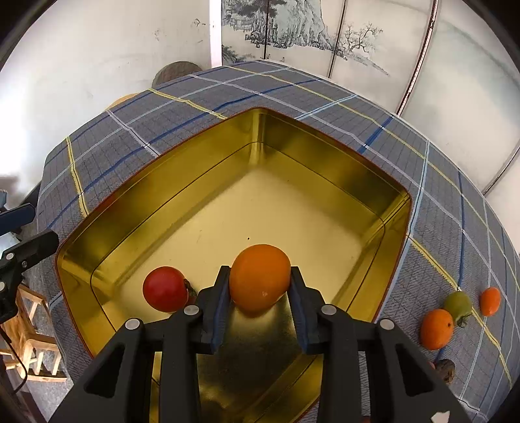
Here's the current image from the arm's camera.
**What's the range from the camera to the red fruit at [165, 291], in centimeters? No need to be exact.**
11 cm.

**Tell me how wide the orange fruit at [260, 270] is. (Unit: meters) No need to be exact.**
0.04 m.

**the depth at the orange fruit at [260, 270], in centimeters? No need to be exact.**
10 cm.

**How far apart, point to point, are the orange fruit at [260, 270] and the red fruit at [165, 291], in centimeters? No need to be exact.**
6 cm.

